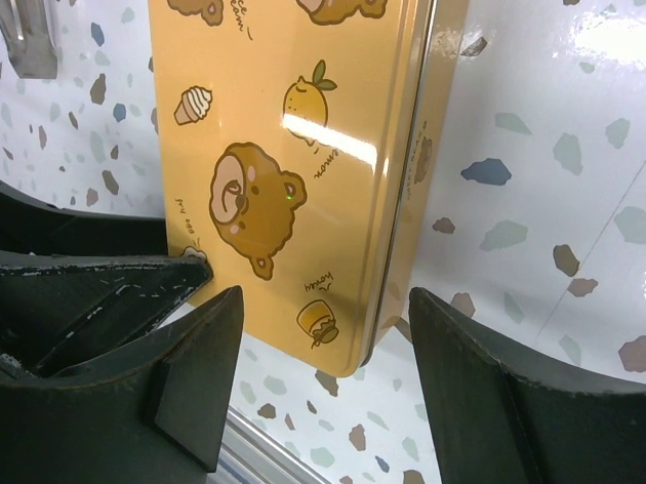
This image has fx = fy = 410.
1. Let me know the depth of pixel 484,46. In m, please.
About 0.157 meters.
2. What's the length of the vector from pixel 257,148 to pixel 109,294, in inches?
About 3.6 inches.
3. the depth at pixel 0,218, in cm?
About 22.1 centimeters.
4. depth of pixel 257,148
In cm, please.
About 15.8 centimeters.
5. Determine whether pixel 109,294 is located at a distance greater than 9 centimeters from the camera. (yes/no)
Yes.
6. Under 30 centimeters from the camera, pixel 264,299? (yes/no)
Yes.
